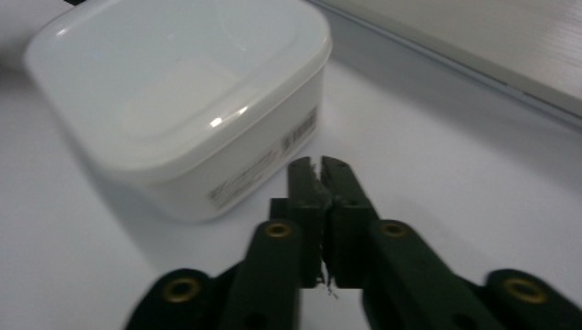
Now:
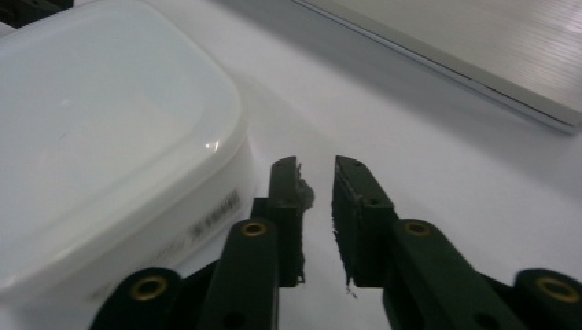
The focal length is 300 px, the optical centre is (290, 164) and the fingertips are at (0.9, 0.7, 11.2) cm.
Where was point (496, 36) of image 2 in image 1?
[534, 37]
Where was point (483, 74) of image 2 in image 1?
[522, 80]
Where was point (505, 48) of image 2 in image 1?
[546, 51]
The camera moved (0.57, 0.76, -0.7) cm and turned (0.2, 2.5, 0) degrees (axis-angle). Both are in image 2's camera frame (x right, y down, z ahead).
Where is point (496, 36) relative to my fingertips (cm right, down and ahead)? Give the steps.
Match in image 1: (534, 37)
Lens distortion: small
Corrected for the turn = (534, 37) rotated by (-0.2, -2.5, 0) degrees = (513, 42)
Parallax in x = 513 - 496 = 17 px
Pixels from centre = 513 - 290 = 223 px
Depth = (focal length · move right - pixels from centre · move ahead) / parallax = (300 · 0.57 - 223 · (-0.7)) / 17 = (171 - (-156.1)) / 17 = 327.1 / 17 = 19.2 cm
Right of the camera ≈ 13.3 cm
Down from the camera ≈ -8.3 cm
Offset = (right, down, depth) - fingertips = (13.3, -8.3, 19.2) - (0.9, 0.7, 11.2) = (12.4, -9.0, 8.0) cm
Between the fingers? no
